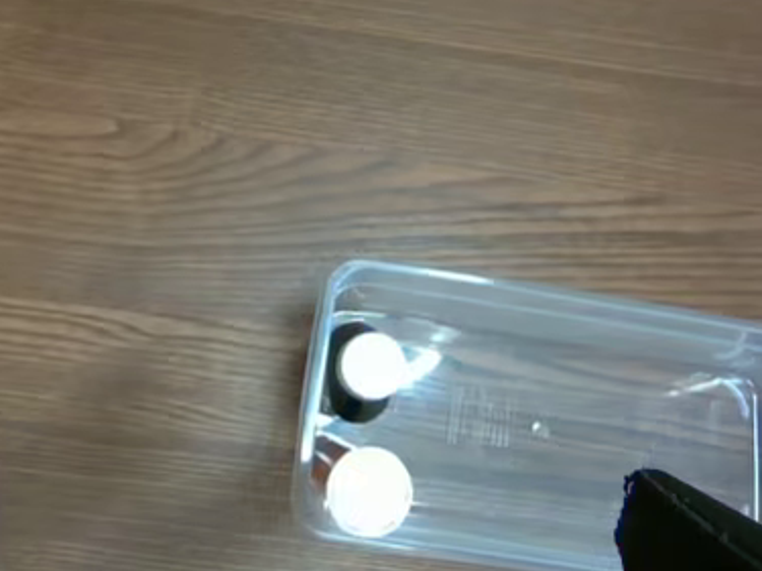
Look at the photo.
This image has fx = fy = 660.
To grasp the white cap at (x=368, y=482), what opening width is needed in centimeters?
About 3.4cm, judging by the image.
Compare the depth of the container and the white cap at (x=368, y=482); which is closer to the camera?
The white cap, I think.
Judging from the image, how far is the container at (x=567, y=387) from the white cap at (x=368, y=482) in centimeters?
~21.7cm
